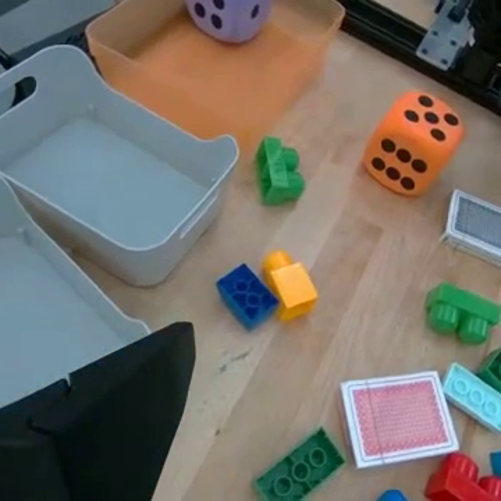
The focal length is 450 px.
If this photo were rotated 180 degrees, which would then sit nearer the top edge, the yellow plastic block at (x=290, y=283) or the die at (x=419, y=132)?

the yellow plastic block

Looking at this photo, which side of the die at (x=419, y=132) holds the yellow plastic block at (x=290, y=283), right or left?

left

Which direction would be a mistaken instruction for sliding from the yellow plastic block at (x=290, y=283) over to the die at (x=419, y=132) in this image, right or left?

left

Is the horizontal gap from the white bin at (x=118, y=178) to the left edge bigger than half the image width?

no

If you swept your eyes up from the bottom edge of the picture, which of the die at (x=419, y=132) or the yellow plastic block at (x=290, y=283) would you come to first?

the yellow plastic block

